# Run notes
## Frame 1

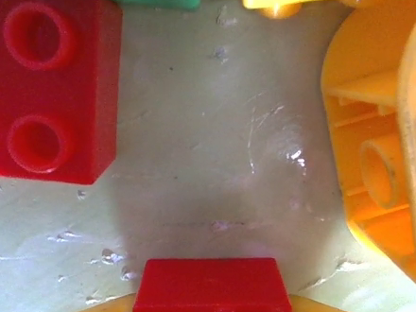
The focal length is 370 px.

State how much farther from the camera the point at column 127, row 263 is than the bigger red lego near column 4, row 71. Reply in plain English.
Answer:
It's 3.1 centimetres farther away.
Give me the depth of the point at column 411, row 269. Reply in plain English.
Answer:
I'd estimate 6.1 centimetres.
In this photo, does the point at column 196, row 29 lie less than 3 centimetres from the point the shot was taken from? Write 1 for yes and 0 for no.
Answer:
0
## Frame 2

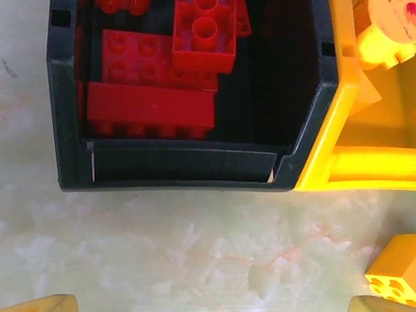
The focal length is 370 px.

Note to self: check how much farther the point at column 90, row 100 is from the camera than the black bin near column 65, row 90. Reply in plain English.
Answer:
Looks like 3.6 centimetres.
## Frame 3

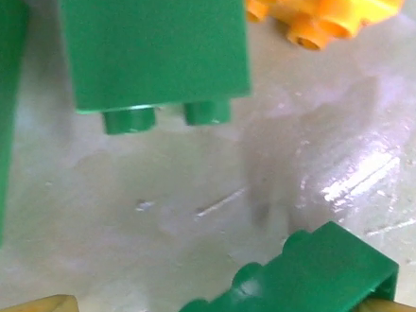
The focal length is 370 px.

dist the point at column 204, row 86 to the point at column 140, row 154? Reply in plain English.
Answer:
That's roughly 3.9 centimetres.
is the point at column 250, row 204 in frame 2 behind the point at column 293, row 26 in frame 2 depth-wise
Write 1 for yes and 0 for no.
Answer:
1
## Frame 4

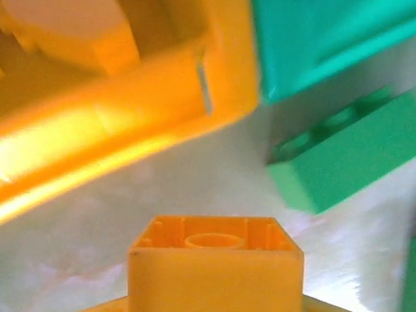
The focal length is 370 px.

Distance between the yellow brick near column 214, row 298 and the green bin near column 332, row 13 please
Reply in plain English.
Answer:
Straight line: 8.2 centimetres.
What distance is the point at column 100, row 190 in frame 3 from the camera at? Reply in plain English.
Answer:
About 9.9 centimetres.
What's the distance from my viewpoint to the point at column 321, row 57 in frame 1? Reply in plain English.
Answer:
7.9 centimetres from the camera.
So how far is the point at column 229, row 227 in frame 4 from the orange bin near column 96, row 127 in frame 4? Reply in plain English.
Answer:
That's roughly 4.4 centimetres.
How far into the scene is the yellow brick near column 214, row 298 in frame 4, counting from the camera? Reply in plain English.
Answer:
Roughly 6.1 centimetres from the viewpoint.
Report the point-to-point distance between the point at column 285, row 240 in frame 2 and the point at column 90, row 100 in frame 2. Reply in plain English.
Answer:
I'd say 14.0 centimetres.
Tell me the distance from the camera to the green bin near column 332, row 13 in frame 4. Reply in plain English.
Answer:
Around 10.3 centimetres.
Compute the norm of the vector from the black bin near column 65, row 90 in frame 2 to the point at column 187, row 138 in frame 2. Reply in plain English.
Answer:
~7.1 centimetres
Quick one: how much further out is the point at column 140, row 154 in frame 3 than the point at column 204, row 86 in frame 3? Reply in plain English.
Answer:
Estimated 3.2 centimetres.
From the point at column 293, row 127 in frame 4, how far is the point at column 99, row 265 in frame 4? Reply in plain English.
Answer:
My estimate is 9.1 centimetres.
